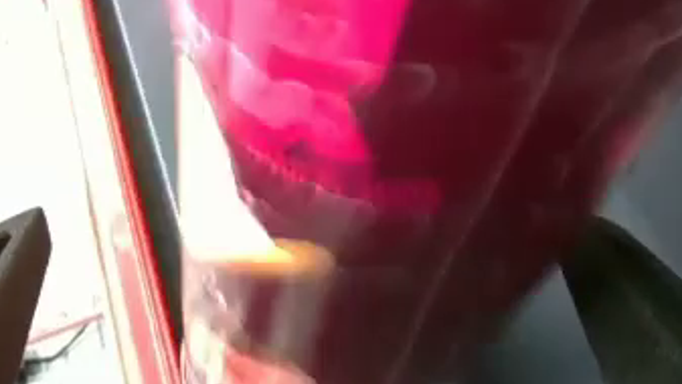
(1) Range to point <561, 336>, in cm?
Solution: approximately 18.5 cm
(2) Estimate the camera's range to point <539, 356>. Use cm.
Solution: approximately 18.1 cm
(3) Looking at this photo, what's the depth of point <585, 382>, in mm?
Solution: approximately 177 mm
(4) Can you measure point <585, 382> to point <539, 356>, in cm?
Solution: approximately 1.3 cm
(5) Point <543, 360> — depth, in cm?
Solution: approximately 18.0 cm
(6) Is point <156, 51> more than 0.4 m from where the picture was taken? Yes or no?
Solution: no
